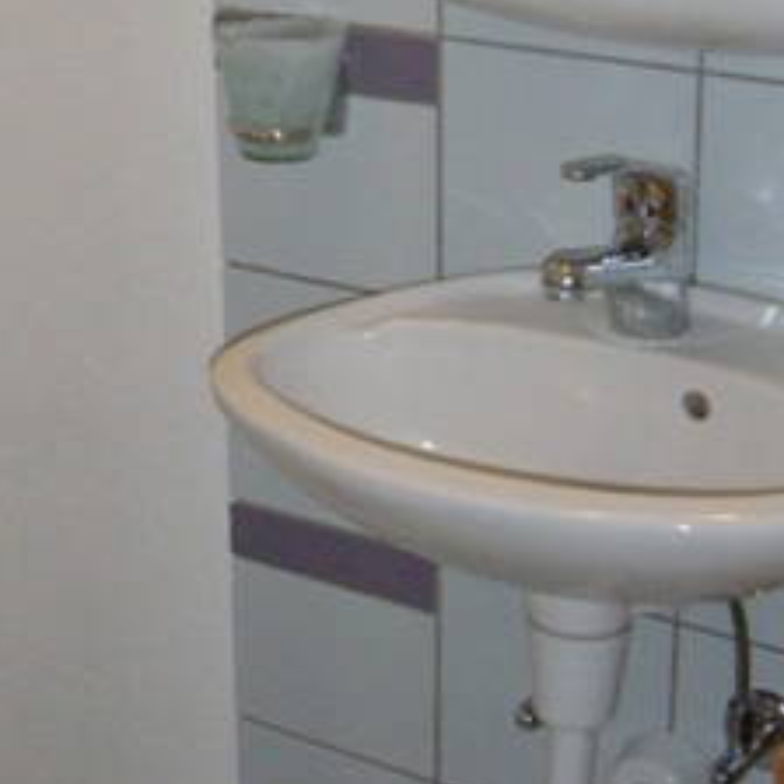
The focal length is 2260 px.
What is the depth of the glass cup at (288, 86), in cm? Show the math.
Edge pixels: (279, 12), (279, 163)
Physical size ≈ 10.7 cm
Size in pixels = 163 - 12 = 151 px
Depth = focal length · physical size / size in pixels = 2260 · 10.7 / 151 = 160.1 cm
